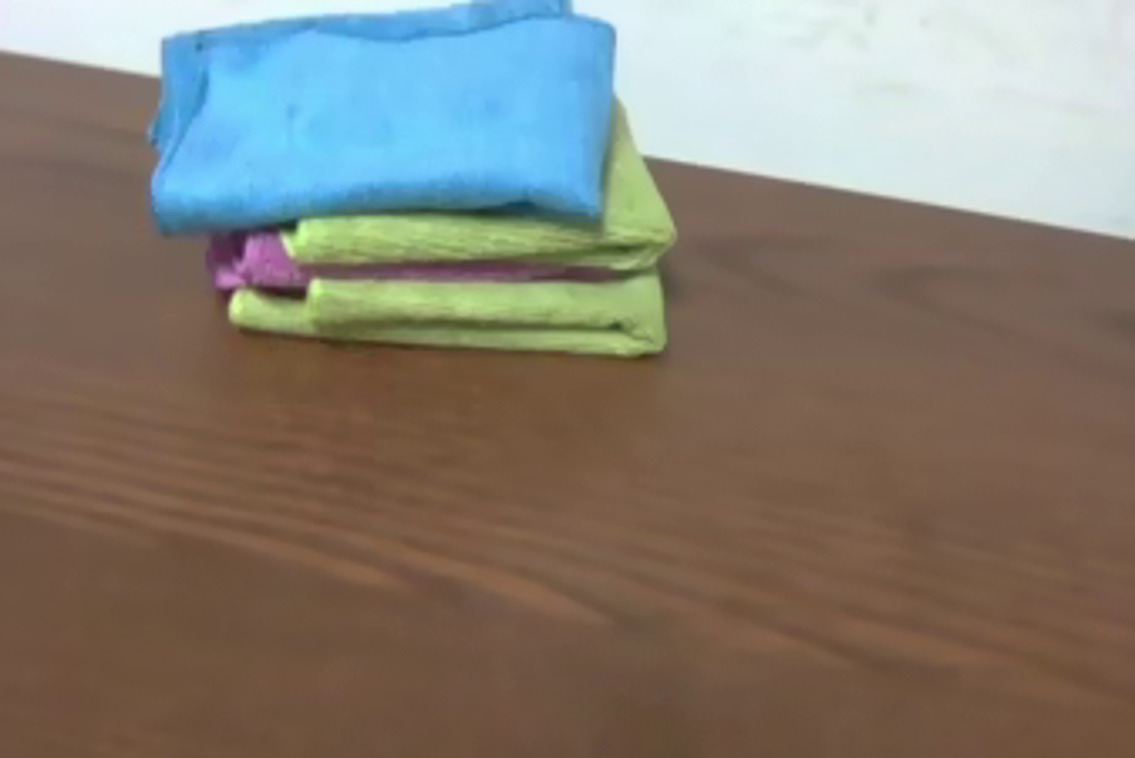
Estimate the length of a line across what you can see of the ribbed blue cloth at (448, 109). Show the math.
Actual span ≈ 17.0 cm
Opposite edges: (156, 120), (611, 104)
Span in pixels = √((611 − 156)² + (120 − 104)²) = 455 px
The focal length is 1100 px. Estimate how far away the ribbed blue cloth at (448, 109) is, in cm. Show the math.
Depth = focal length × actual span / span in pixels = 1100 × 17.0 / 455 = 41.1 cm
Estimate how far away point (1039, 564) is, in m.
0.371
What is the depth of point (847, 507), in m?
0.383
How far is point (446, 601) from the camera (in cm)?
32.4
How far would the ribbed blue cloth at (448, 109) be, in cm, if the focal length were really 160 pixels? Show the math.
Depth = focal length × actual span / span in pixels = 160 × 17.0 / 455 = 6.0 cm
